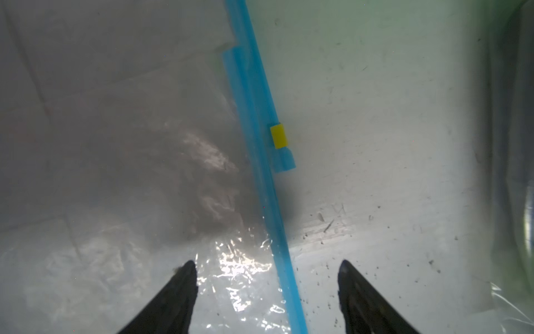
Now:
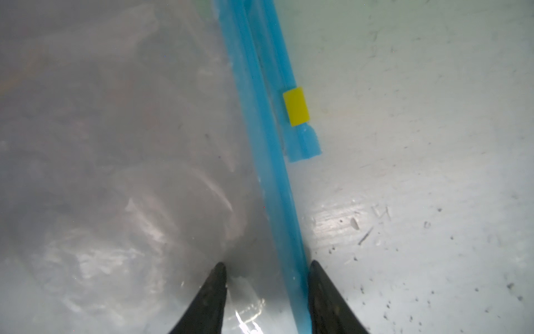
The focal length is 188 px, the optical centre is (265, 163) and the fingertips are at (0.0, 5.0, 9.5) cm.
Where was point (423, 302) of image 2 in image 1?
[371, 275]
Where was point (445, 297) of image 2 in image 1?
[386, 271]
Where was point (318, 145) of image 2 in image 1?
[293, 161]
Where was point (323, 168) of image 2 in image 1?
[297, 177]
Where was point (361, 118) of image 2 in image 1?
[322, 143]
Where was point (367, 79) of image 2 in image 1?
[326, 118]
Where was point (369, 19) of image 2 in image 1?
[326, 79]
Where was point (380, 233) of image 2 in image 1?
[338, 223]
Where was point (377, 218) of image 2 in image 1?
[336, 213]
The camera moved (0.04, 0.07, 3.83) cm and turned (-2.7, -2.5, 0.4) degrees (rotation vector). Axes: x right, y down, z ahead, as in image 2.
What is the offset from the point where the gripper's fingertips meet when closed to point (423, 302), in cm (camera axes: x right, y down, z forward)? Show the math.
In image 1: (371, 275)
Lens distortion: small
With the camera's turn undone = (371, 275) rotated by (2.7, 2.5, -0.4) degrees = (380, 265)
Parallax in x = 380 − 423 = -43 px
Pixels from centre = 380 − 265 = 115 px
Depth = (focal length × move right − pixels from centre × move ahead) ÷ parallax = (188 × 0.04 − 115 × 3.83) ÷ (-43) = (7.52 − 440.45) ÷ (-43) = -432.93 ÷ (-43) = 10.1 cm
Right of the camera ≈ 8.5 cm
Down from the camera ≈ 7.1 cm
Offset = (right, down, depth) − fingertips = (8.5, 7.1, 10.1) − (0.0, 5.0, 9.5) = (8.5, 2.1, 0.6) cm
Would the fingertips close on that exact spot? no
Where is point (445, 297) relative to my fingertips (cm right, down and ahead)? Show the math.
In image 1: (386, 271)
Lens distortion: small
With the camera's turn undone = (386, 271) rotated by (2.7, 2.5, -0.4) degrees = (395, 262)
Parallax in x = 395 − 445 = -50 px
Pixels from centre = 395 − 265 = 130 px
Depth = (focal length × move right − pixels from centre × move ahead) ÷ parallax = (188 × 0.04 − 130 × 3.83) ÷ (-50) = (7.52 − 497.9) ÷ (-50) = -490.38 ÷ (-50) = 9.8 cm
Right of the camera ≈ 9.4 cm
Down from the camera ≈ 6.6 cm
Offset = (right, down, depth) − fingertips = (9.4, 6.6, 9.8) − (0.0, 5.0, 9.5) = (9.4, 1.6, 0.3) cm
Would the fingertips close on that exact spot? no
